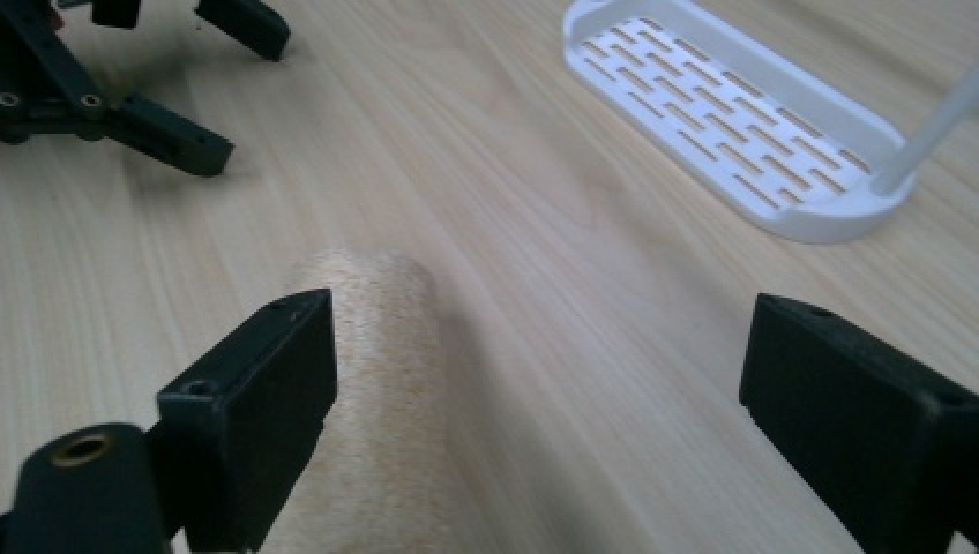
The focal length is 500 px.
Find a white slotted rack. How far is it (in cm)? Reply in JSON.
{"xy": [740, 114], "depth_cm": 22.3}
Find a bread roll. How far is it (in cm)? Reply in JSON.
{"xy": [382, 382], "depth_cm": 12.3}
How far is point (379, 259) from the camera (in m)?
0.142
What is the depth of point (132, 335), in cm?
18.6
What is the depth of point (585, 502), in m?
0.147
